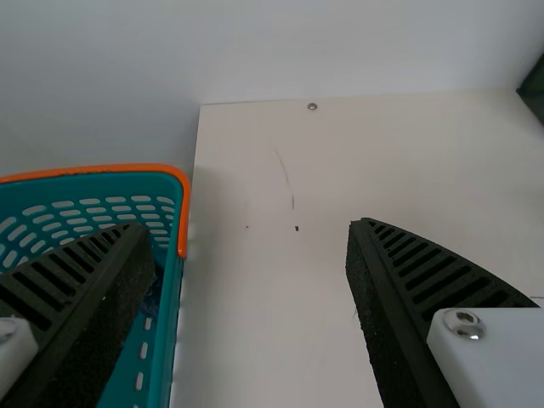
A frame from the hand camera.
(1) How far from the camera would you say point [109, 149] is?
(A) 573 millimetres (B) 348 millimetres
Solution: A
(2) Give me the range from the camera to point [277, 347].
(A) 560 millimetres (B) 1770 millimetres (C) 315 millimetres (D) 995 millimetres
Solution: C
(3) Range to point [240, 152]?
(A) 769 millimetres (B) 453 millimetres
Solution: B
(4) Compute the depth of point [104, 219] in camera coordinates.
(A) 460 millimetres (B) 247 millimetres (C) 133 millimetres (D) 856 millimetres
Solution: A
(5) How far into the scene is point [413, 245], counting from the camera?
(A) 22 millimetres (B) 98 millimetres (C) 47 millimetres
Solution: B
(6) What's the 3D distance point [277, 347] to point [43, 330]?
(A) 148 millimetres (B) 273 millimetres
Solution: B
